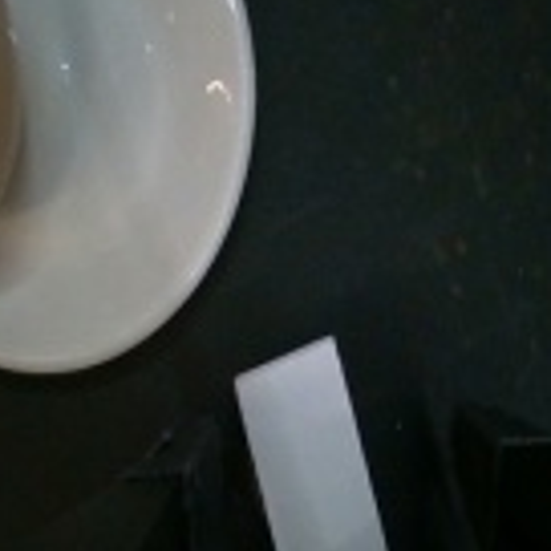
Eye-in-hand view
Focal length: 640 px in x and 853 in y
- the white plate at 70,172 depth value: 16.5 centimeters
